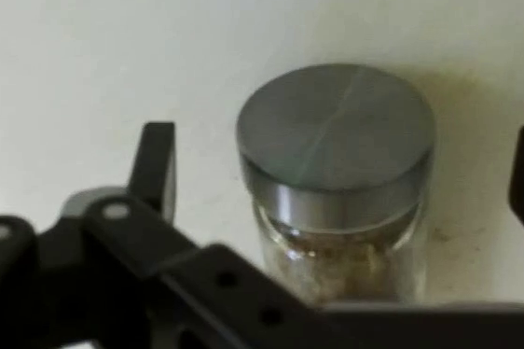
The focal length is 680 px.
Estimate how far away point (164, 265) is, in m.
0.095
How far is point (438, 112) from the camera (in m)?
0.182
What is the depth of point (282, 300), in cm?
8.8
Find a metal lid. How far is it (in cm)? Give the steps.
Location: (336, 122)
Edge pixels: (239, 147), (433, 147)
Size in the image = 433 - 239 = 194 px
True size ≈ 4.3 cm
Depth = focal length * true size / size in the image = 680 * 4.3 / 194 = 15.1 cm
